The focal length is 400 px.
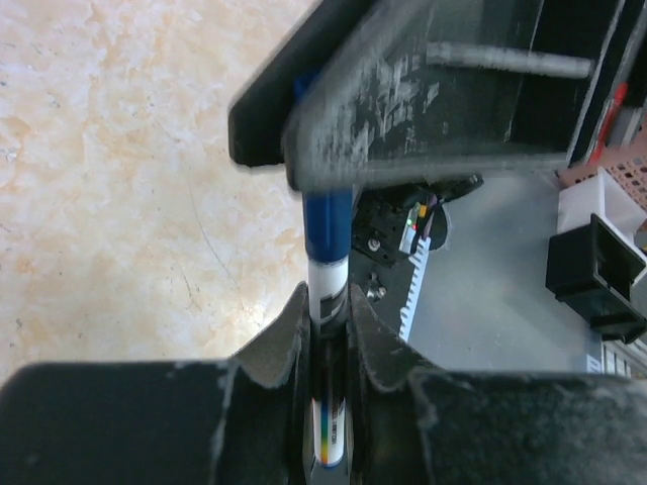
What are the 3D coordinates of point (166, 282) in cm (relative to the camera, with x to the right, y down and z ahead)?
(-13.5, 3.3, 32.7)

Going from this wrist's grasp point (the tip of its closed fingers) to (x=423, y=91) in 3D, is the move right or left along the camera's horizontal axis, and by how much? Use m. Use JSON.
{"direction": "right", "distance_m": 0.018}

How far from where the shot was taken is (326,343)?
4.40 inches

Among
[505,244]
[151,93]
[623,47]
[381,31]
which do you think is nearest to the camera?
[381,31]

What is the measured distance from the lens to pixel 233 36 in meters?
0.445

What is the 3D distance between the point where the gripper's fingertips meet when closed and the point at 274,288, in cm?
23.5

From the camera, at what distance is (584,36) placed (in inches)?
3.57

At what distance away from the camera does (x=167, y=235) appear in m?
0.339

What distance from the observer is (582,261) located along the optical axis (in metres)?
0.566

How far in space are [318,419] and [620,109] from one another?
0.126 m

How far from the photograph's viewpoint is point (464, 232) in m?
0.545

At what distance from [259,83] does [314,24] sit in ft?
0.053

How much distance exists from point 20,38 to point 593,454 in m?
0.446

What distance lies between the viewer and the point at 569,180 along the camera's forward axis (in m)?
0.717

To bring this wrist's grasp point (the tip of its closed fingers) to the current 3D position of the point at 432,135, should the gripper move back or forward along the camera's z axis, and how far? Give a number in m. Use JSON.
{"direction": "back", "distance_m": 0.062}

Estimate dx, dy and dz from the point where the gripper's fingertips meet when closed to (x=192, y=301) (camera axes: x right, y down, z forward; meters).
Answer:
(-0.116, 0.030, 0.185)

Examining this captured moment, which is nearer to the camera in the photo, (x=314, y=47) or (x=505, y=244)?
(x=314, y=47)

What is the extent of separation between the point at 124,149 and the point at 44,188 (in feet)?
0.231

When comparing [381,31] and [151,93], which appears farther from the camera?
[151,93]

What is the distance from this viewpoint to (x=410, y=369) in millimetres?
73

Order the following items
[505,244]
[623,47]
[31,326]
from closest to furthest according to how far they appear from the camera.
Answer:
[623,47] → [31,326] → [505,244]

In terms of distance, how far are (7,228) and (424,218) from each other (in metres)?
0.423

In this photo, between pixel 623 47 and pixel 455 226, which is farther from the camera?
pixel 455 226

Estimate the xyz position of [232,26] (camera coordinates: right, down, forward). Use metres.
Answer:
(-0.111, -0.248, 0.449)

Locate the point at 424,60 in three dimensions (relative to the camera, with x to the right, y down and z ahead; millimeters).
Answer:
(19, -36, 77)

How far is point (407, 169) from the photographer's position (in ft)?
0.278

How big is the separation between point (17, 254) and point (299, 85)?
302 millimetres
